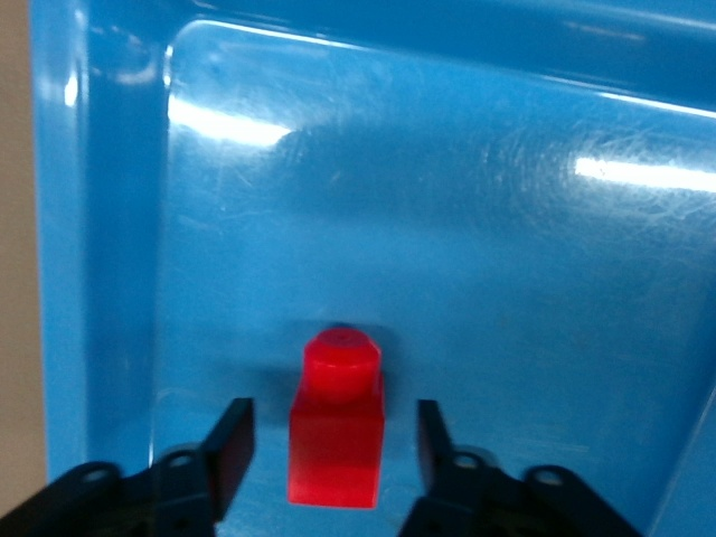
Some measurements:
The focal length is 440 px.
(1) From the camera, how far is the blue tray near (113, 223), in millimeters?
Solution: approx. 137 millimeters
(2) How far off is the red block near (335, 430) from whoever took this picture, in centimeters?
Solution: approx. 13.9 centimeters
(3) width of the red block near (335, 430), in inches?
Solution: approx. 1.2 inches
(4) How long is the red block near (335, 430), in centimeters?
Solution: approx. 6.1 centimeters
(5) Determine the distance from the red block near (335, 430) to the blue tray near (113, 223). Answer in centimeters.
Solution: approx. 9.7 centimeters
